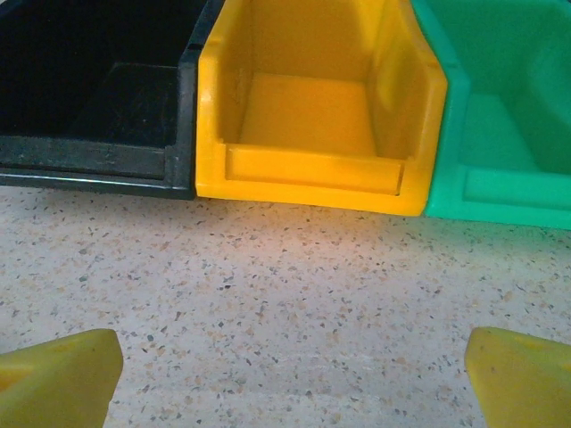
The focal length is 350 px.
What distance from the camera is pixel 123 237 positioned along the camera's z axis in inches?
7.75

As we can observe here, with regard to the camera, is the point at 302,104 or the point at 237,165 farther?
the point at 302,104

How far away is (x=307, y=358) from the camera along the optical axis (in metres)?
0.16

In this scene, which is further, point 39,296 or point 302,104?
point 302,104

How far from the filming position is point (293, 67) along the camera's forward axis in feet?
0.98

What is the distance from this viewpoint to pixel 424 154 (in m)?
0.17

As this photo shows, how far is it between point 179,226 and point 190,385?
3.46 inches

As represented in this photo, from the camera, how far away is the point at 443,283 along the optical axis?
19.1cm

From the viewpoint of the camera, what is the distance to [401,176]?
178 millimetres

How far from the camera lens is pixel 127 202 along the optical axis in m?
0.21

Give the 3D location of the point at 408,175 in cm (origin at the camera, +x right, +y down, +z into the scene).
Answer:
(6.2, -2.1, 17.7)

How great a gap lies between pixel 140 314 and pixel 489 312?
17.8 cm

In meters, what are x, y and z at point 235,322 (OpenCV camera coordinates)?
(-0.025, 0.051, 0.171)

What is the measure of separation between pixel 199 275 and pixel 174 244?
0.082 feet

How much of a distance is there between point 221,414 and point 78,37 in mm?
272

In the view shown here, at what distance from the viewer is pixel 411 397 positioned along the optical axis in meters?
0.15

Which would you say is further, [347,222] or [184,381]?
[347,222]
